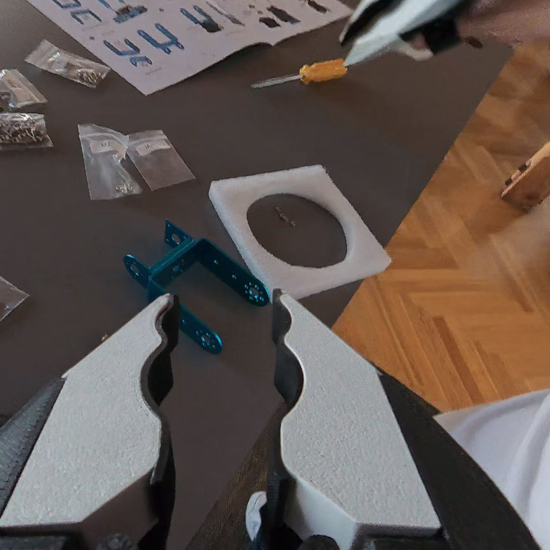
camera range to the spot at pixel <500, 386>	1817 mm
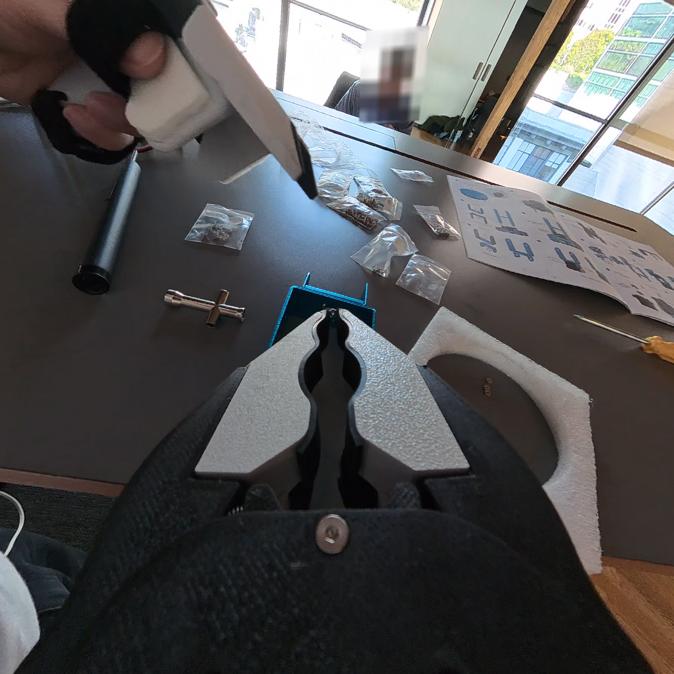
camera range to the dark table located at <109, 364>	142 mm
